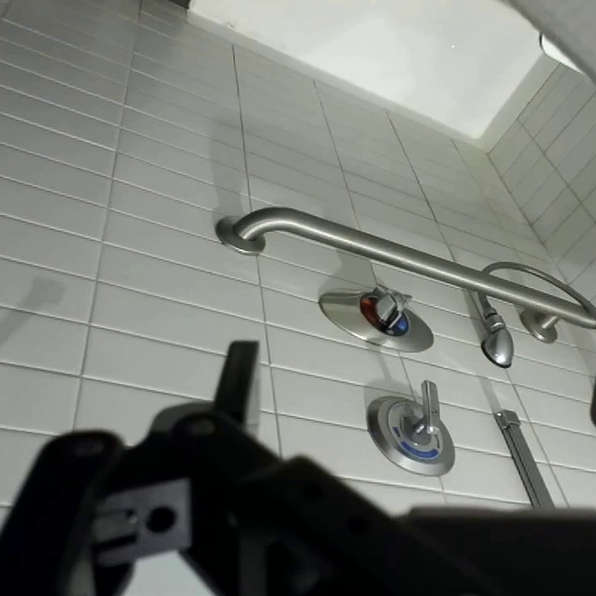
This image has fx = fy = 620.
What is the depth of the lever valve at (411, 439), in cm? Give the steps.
True size ≈ 11.3 cm
Opposite edges: (398, 395), (422, 475)
Apparent size = √((422 − 398)² + (475 − 395)²) = 84 px
Distance = focal length × true size / apparent size = 620 × 11.3 / 84 = 83.4 cm
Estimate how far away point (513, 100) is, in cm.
176.1
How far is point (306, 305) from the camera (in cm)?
91.8
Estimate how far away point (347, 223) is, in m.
1.15
